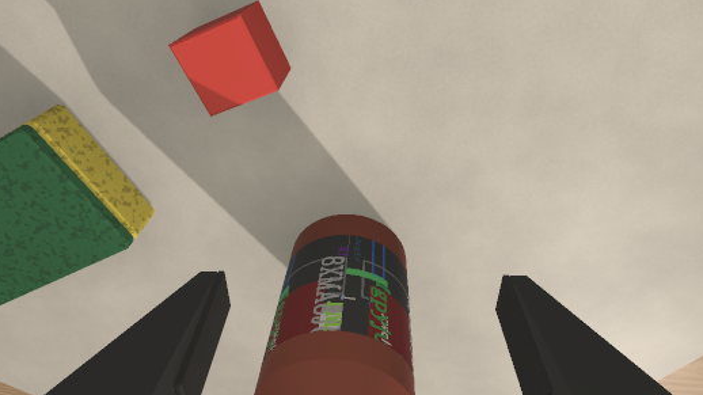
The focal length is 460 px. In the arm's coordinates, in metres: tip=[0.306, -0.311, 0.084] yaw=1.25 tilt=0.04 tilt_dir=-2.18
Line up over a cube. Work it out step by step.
Cube: pixel (232, 59)
Where the gripper would land: (371, 131)
Gap right in the picture ≈ -0.044 m
Gap up in the picture ≈ 0.035 m
Picture right, in the arm's axes = (cos(yaw), sin(yaw)) = (cos(1.25), sin(1.25)) = (0.315, 0.949)
Picture up, in the arm's axes = (-sin(yaw), cos(yaw)) = (-0.949, 0.315)
Move = gap right × picture right + gap up × picture up = -0.044 × (0.315, 0.949) + 0.035 × (-0.949, 0.315) = (-0.047, -0.031) m
Goal = tip + move = (0.306, -0.311) + (-0.047, -0.031) = (0.259, -0.342) m
Distance to move = √((-0.047)² + (-0.031)²) = 0.056 m
Lined up to begin with (within 0.02 m)? 0.056 ≥ 0.02, so no
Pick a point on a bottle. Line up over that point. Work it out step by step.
Bottle: pixel (341, 327)
Where the gripper would land: (371, 131)
Gap right in the picture ≈ -0.007 m
Gap up in the picture ≈ -0.040 m
Picture right, in the arm's axes = (cos(yaw), sin(yaw)) = (cos(1.25), sin(1.25)) = (0.315, 0.949)
Picture up, in the arm's axes = (-sin(yaw), cos(yaw)) = (-0.949, 0.315)
Move = gap right × picture right + gap up × picture up = -0.007 × (0.315, 0.949) + (-0.040) × (-0.949, 0.315) = (0.036, -0.019) m
Goal = tip + move = (0.306, -0.311) + (0.036, -0.019) = (0.342, -0.330) m
Distance to move = √(0.036² + (-0.019)²) = 0.041 m
Lined up to begin with (within 0.02 m)? 0.041 ≥ 0.02, so no
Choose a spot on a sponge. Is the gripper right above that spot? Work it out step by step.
Sponge: pixel (29, 212)
Where the gripper would land: (371, 131)
Gap right in the picture ≈ -0.130 m
Gap up in the picture ≈ -0.026 m
Picture right, in the arm's axes = (cos(yaw), sin(yaw)) = (cos(1.25), sin(1.25)) = (0.315, 0.949)
Picture up, in the arm's axes = (-sin(yaw), cos(yaw)) = (-0.949, 0.315)
Move = gap right × picture right + gap up × picture up = -0.130 × (0.315, 0.949) + (-0.026) × (-0.949, 0.315) = (-0.016, -0.132) m
Goal = tip + move = (0.306, -0.311) + (-0.016, -0.132) = (0.290, -0.443) m
Distance to move = √((-0.016)² + (-0.132)²) = 0.133 m
Lined up (within 0.02 m)? 0.133 ≥ 0.02, so no
